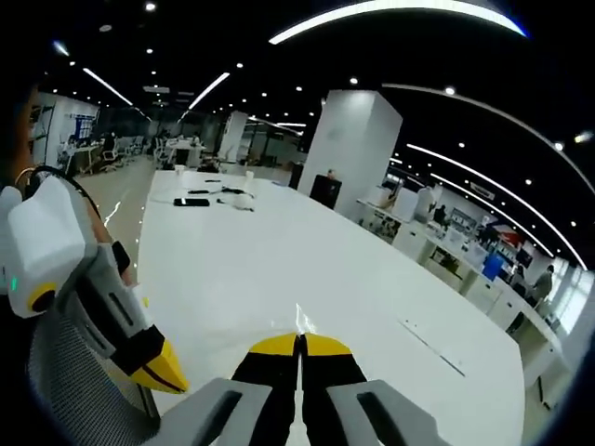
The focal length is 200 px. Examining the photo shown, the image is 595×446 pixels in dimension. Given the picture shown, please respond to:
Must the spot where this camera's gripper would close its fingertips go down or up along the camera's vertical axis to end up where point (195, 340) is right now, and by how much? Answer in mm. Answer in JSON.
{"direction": "down", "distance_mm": 118}

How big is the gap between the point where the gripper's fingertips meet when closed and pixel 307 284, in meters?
0.398

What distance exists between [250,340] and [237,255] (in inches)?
10.85

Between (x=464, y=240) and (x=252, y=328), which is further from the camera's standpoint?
(x=464, y=240)

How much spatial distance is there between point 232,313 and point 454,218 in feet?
21.486

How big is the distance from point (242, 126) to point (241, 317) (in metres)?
5.676

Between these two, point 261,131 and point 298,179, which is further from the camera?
point 261,131

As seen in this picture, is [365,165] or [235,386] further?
[365,165]

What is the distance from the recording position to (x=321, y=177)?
2.635 metres

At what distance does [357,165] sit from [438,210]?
3815 millimetres

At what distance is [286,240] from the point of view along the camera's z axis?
0.732m

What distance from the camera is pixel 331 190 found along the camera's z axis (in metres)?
2.563

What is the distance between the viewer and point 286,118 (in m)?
4.650

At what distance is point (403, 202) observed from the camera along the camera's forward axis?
2139 millimetres

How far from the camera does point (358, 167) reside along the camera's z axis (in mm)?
2512

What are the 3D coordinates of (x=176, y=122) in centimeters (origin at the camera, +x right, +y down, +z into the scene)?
(-348.7, -329.8, 408.4)

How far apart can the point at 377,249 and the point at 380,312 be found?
1.727ft

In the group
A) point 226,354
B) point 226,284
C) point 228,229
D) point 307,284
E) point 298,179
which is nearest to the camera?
point 226,354

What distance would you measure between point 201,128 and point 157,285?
593.7 centimetres

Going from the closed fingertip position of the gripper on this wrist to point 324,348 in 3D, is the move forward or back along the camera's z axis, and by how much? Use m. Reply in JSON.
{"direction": "back", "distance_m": 0.044}

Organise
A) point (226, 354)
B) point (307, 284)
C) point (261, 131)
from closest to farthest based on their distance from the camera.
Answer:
point (226, 354)
point (307, 284)
point (261, 131)

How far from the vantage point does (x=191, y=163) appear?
384.0cm

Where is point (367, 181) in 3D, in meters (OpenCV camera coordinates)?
(1.051, -0.847, 2.767)

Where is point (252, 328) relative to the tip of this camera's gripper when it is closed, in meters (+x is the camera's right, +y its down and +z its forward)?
(-0.098, 0.116, 0.207)

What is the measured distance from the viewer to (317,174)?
2.899m

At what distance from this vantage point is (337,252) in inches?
30.23

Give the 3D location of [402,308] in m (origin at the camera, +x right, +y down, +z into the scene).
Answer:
(0.326, 0.225, 0.527)
